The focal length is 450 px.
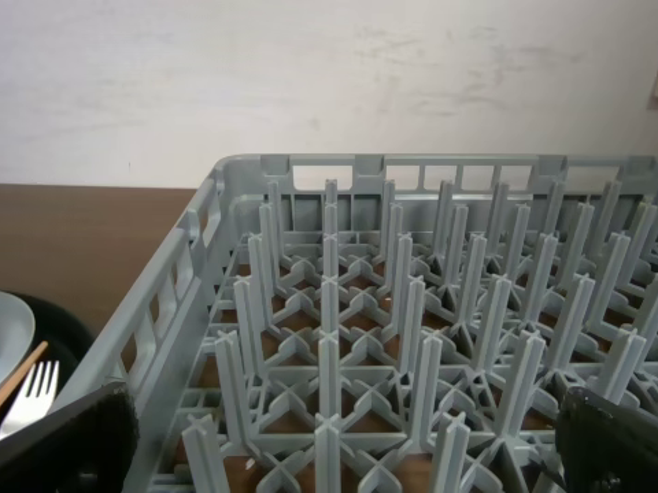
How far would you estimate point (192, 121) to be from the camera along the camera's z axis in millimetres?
600

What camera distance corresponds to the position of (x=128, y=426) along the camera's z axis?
0.308ft

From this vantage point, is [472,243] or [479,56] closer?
[472,243]

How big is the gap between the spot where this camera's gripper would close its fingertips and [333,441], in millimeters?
154

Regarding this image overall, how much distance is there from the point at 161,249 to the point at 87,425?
0.734 ft

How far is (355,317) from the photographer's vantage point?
1.187 ft

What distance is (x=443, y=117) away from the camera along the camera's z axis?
22.38 inches

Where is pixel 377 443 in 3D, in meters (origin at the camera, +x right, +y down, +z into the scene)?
(0.028, 0.114, 0.258)

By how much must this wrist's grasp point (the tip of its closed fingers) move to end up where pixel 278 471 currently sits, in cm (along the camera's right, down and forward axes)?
(-3.0, 8.5, 14.2)

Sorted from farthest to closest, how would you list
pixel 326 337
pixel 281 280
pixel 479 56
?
pixel 479 56, pixel 281 280, pixel 326 337

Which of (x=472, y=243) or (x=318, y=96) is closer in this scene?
(x=472, y=243)

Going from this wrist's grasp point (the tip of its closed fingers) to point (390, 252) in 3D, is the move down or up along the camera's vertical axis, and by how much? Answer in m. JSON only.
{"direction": "up", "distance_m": 0.029}

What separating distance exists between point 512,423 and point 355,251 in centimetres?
23.3

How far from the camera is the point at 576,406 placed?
0.281 feet

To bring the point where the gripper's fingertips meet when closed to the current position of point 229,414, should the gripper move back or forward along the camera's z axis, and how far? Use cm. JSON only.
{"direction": "forward", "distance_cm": 15.9}

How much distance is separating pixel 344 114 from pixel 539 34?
0.250 metres

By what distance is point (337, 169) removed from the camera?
0.538m

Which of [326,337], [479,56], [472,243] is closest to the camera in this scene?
[326,337]

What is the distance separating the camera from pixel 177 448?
26.2 cm

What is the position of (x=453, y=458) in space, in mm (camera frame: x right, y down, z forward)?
(56, 95, 198)

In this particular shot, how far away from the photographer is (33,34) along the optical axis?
0.565 m

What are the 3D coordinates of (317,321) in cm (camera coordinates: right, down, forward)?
(-0.9, 6.1, 36.3)

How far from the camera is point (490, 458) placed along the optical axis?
0.813 ft

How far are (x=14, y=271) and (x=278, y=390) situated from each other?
0.342 m

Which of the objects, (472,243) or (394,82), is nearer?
(472,243)

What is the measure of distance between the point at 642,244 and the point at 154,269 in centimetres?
41.2

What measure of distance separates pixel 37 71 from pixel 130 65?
0.128 m
